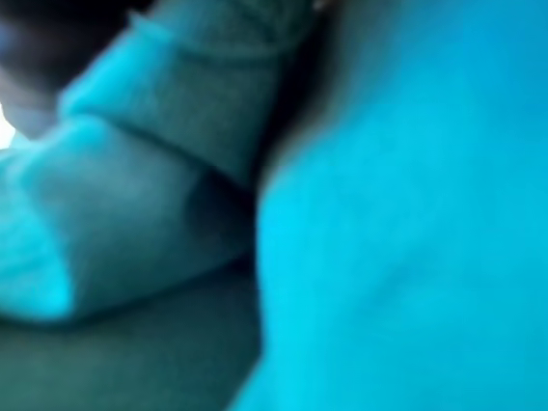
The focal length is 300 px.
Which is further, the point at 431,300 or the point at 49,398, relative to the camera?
the point at 49,398

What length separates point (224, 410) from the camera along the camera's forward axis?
0.076m

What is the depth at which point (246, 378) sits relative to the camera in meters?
0.076

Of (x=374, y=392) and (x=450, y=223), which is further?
(x=450, y=223)

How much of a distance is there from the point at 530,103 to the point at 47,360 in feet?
0.420

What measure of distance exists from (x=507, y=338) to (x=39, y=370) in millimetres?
104

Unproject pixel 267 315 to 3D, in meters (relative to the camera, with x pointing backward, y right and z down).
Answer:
(-0.062, -0.001, 0.023)

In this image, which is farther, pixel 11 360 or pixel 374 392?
pixel 11 360

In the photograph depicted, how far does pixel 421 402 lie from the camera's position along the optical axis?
42mm

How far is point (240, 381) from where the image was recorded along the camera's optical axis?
0.252 ft

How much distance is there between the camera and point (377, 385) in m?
0.045

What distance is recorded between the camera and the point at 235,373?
0.250 feet

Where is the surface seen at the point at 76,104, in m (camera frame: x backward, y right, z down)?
(-0.073, -0.047, -0.024)

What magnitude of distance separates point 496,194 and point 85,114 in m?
0.092

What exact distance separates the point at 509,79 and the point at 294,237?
2.17 inches

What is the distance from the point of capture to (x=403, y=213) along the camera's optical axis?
0.239 ft

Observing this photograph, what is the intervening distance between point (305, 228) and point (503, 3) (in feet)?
0.223

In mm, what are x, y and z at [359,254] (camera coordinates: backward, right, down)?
(-59, 16, 9)

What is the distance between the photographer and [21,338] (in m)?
0.079

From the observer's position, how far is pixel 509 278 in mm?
44
